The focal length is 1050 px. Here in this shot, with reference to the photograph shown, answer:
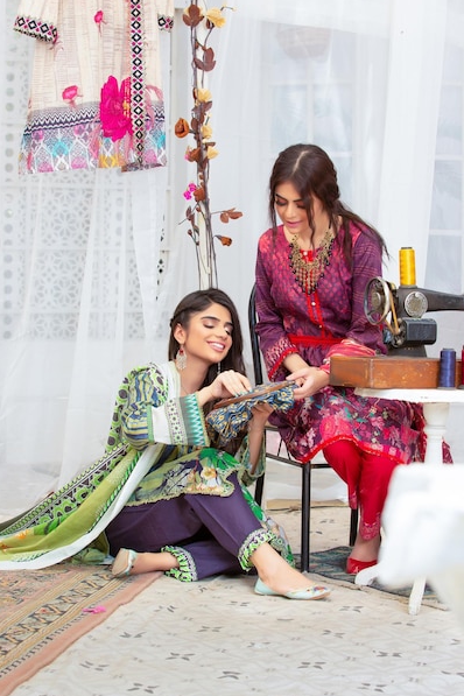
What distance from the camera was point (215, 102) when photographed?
3922mm

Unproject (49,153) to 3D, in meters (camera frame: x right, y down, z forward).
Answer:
(-0.68, -0.72, 3.88)

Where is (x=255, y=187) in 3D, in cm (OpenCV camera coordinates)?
(9, -62, 402)

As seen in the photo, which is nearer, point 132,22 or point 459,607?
point 459,607

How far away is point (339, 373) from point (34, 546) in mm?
1070

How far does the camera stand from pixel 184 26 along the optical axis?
162 inches

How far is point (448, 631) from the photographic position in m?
2.34

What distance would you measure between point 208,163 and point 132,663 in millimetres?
2178

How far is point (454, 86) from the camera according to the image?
13.1 ft

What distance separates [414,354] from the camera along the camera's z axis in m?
2.52

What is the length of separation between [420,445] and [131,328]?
1.54m

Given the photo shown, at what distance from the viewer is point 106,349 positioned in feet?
13.2

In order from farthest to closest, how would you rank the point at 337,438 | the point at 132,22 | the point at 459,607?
1. the point at 132,22
2. the point at 337,438
3. the point at 459,607

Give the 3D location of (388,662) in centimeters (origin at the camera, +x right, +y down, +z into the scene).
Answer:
(31, 63, 209)

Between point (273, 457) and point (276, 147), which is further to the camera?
point (276, 147)

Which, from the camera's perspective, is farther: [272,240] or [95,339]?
[95,339]

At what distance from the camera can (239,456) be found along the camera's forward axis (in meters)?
3.01

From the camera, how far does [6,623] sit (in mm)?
2326

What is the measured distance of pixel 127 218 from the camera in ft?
13.2

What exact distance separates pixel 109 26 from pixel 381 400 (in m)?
1.88

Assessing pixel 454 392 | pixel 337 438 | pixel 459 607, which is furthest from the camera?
pixel 337 438

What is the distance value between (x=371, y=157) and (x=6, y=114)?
1.41 meters

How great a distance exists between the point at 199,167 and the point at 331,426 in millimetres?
1355
